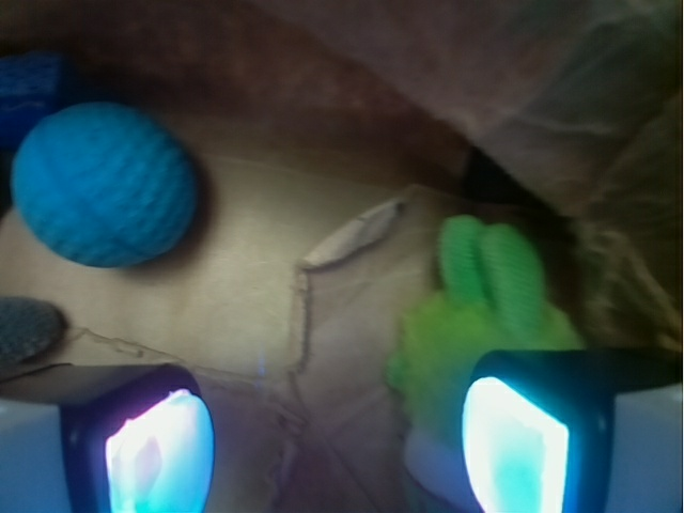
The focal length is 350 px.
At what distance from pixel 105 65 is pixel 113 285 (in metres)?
0.067

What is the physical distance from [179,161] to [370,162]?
56mm

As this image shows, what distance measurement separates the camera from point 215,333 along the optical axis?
0.338 ft

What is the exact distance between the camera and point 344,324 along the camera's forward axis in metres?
0.104

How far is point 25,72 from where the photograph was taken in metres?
0.084

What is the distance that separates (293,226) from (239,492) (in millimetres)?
80

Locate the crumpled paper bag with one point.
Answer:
(599, 129)

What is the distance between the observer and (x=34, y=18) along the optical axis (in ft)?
0.289

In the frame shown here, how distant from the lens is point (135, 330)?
0.102 metres

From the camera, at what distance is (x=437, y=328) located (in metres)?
0.091

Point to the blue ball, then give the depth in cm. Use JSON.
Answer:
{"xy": [103, 182], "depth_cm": 7.2}

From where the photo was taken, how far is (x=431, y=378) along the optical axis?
89 mm

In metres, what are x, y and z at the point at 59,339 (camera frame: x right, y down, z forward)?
(-0.078, 0.023, 0.099)

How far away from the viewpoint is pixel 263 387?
0.335 feet

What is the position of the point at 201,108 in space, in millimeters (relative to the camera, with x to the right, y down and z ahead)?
(-39, -48, 108)

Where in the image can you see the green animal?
[481, 322]

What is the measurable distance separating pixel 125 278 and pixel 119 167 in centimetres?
4.2
